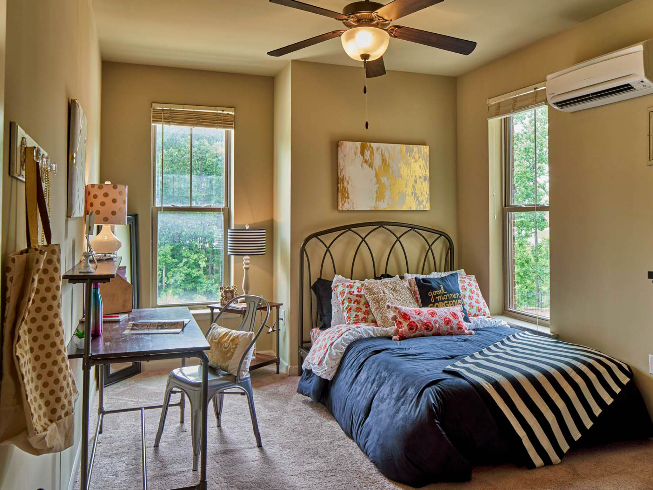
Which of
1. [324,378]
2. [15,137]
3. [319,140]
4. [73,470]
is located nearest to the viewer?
[15,137]

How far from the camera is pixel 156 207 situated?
15.9 ft

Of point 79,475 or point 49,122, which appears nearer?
point 49,122

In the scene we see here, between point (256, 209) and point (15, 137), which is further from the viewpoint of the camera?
point (256, 209)

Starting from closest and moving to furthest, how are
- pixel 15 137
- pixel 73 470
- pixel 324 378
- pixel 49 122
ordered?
pixel 15 137, pixel 49 122, pixel 73 470, pixel 324 378

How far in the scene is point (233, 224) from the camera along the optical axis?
4998 millimetres

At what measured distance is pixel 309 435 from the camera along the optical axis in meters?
3.30

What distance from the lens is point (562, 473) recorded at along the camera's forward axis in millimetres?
2694

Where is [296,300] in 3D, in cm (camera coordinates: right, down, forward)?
(-25, 47, 458)

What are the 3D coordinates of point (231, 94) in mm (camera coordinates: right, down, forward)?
(-859, -1369, 4974)

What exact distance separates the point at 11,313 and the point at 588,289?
341 cm

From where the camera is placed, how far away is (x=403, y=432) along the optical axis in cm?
268

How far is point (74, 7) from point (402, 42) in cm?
226

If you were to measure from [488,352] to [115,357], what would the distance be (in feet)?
7.14

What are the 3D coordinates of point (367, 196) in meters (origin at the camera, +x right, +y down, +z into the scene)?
(0.36, -0.42, 4.70)

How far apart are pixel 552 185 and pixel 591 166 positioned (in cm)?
37

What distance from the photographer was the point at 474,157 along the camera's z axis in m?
4.79

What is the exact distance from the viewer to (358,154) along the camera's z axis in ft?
15.3

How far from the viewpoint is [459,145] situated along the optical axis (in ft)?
16.4

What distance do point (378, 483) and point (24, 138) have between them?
2.15 meters

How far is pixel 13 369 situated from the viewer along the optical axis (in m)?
1.29

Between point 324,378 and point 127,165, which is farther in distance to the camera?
point 127,165

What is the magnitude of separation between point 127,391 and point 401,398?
2346mm
